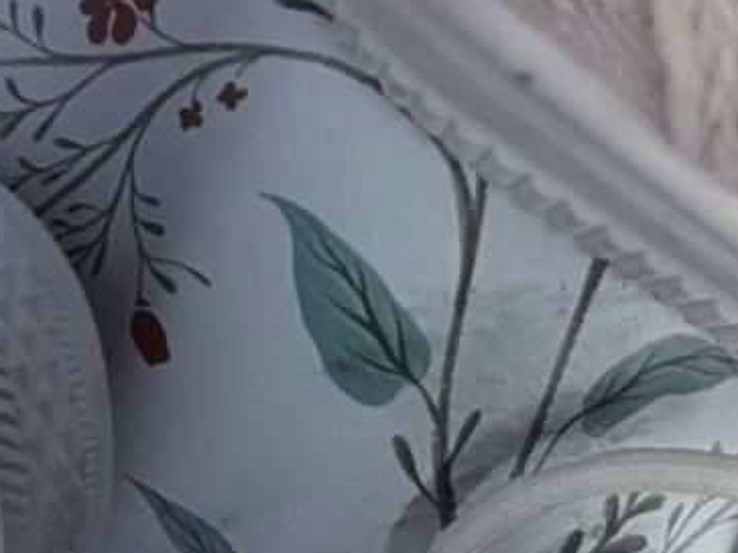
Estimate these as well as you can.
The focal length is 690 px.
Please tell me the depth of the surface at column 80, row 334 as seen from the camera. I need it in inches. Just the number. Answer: 3.0
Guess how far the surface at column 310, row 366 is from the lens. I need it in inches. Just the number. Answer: 3.7
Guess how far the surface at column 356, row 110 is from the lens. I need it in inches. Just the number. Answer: 3.6
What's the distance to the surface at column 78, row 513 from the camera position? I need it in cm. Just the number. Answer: 7.4
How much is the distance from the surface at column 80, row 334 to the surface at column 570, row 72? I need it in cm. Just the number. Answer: 6.2
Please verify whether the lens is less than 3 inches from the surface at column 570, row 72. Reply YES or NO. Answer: YES
